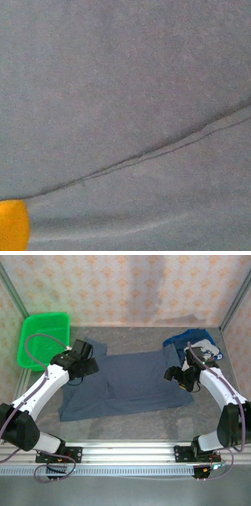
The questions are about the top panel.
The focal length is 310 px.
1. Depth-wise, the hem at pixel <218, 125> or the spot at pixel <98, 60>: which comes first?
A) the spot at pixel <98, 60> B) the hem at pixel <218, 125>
B)
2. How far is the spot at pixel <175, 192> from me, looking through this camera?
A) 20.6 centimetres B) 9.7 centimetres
A)
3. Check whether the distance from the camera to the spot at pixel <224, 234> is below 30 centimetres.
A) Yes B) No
A)
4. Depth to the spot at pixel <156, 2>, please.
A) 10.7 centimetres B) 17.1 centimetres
B)
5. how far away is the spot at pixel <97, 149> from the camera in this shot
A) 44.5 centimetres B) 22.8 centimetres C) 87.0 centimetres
B)
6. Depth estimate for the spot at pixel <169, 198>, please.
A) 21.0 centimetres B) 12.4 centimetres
A)
